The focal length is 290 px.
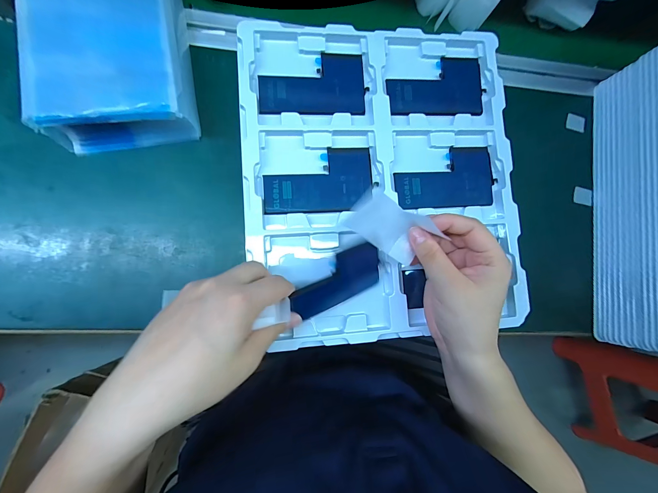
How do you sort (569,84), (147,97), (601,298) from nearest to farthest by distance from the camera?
1. (147,97)
2. (601,298)
3. (569,84)

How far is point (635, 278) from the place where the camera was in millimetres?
307

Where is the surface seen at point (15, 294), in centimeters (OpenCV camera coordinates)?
(-28.6, 4.4, 26.4)

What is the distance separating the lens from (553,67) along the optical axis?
0.42m

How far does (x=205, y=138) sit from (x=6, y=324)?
9.76 inches

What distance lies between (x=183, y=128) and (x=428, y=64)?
27.2 centimetres

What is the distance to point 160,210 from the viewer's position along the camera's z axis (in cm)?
29.3

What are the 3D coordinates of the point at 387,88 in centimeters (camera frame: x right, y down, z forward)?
(6.3, -17.0, 31.0)

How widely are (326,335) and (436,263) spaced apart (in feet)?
0.39

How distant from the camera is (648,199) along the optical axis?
306 mm

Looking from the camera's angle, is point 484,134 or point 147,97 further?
point 484,134

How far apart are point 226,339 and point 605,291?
1.354ft

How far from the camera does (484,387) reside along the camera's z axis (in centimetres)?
24.1

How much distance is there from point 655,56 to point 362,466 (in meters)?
0.50

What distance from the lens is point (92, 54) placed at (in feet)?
0.85

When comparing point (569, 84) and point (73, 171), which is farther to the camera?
point (569, 84)

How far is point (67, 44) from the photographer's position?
254mm

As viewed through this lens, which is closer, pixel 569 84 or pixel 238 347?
pixel 238 347

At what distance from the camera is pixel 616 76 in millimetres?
350

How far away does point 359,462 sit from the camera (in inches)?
7.80

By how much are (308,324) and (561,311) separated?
0.35 meters

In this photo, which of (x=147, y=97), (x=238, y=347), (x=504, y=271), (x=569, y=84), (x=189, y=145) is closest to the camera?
(x=238, y=347)

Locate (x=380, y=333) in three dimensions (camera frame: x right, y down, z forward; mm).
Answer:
(50, 84, 279)
